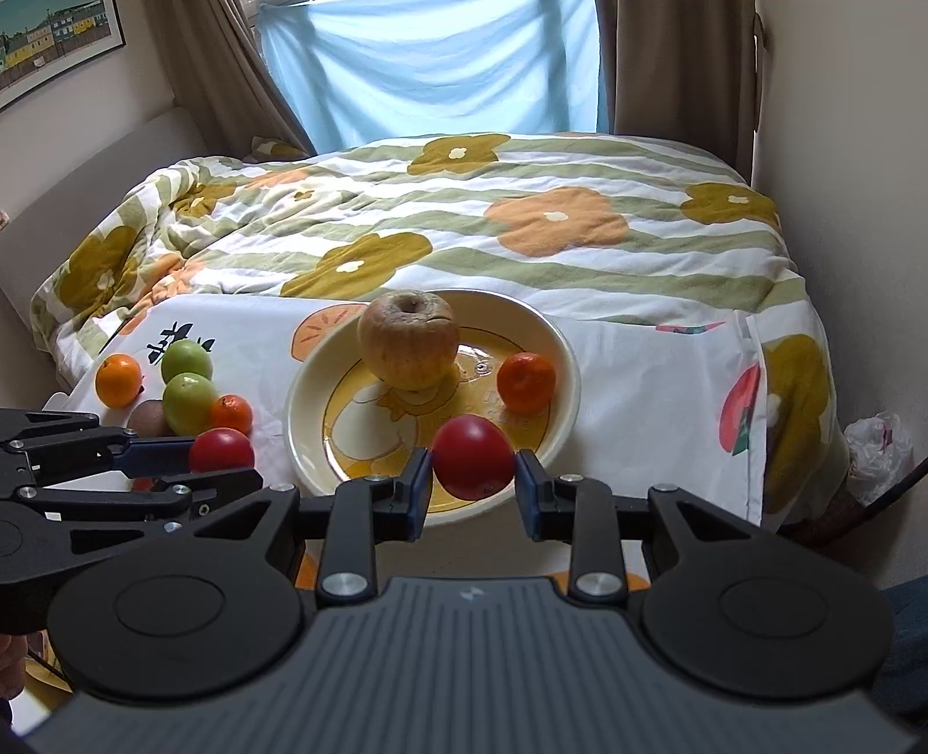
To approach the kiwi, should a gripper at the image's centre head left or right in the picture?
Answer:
left
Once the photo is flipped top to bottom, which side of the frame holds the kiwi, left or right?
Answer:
left
